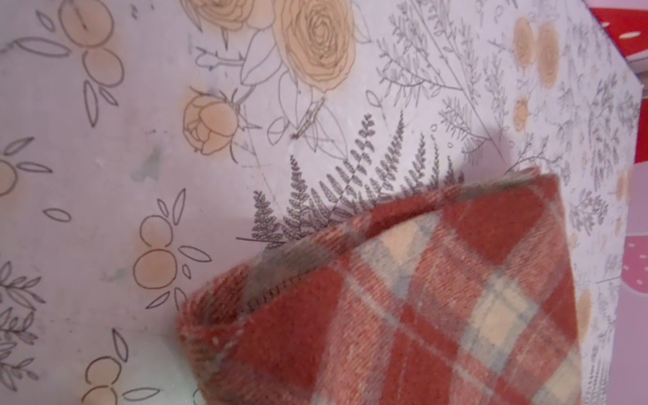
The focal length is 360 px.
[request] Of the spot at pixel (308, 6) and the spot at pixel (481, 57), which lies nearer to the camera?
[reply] The spot at pixel (308, 6)
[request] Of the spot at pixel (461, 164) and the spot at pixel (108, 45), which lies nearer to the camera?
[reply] The spot at pixel (108, 45)
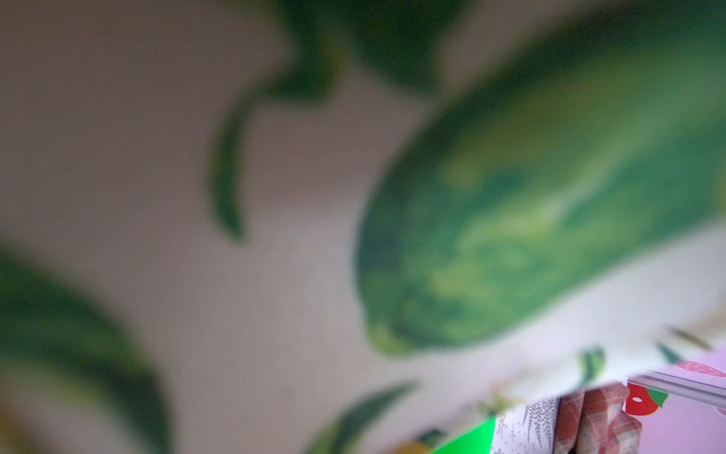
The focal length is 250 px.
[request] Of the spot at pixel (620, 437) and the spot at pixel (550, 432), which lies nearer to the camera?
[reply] The spot at pixel (550, 432)
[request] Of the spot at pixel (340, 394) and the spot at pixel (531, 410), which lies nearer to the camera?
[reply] The spot at pixel (340, 394)
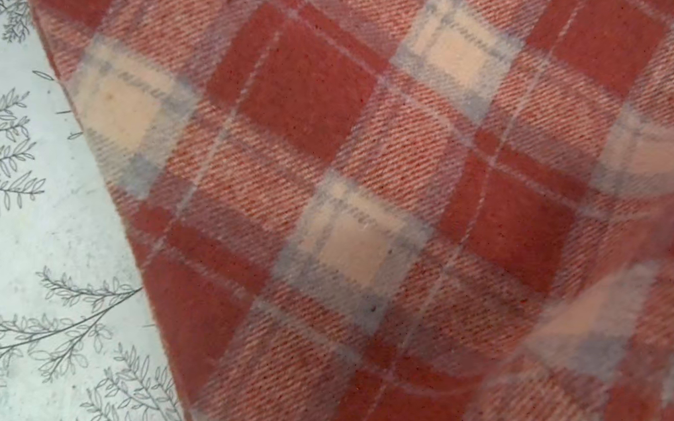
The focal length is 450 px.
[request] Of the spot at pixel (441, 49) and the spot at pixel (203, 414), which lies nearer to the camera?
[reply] The spot at pixel (203, 414)
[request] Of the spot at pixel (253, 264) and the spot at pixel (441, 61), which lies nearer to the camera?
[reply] The spot at pixel (253, 264)
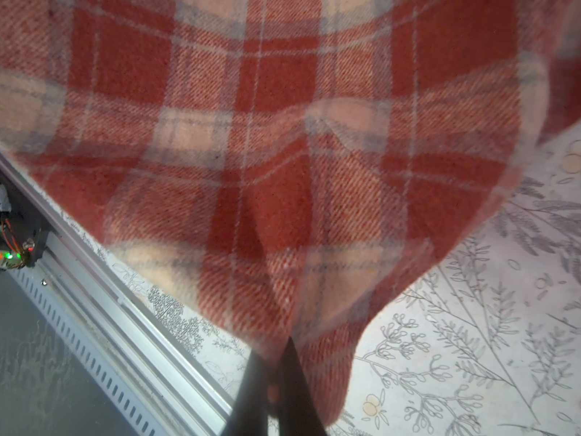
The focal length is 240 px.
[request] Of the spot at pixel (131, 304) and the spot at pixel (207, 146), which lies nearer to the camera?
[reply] The spot at pixel (207, 146)
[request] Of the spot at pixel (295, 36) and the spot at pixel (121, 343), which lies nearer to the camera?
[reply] The spot at pixel (295, 36)
